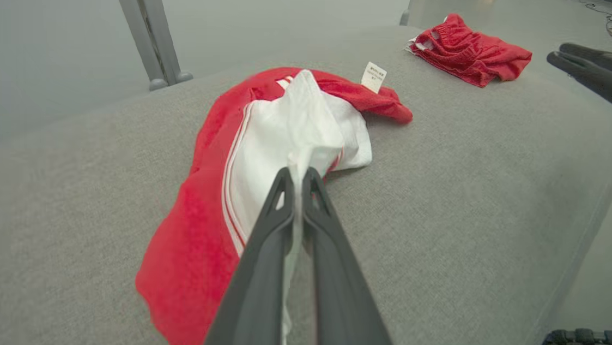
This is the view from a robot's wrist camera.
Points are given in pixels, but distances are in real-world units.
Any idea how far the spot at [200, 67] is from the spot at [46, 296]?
62.4 centimetres
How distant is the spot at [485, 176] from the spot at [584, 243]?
11.1 centimetres
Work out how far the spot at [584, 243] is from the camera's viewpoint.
26.8 centimetres
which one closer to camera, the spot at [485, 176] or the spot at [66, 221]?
The spot at [66, 221]
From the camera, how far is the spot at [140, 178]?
24.7 centimetres
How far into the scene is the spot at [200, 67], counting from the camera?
67.1 centimetres
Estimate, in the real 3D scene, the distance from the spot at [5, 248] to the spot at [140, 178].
11.6 centimetres
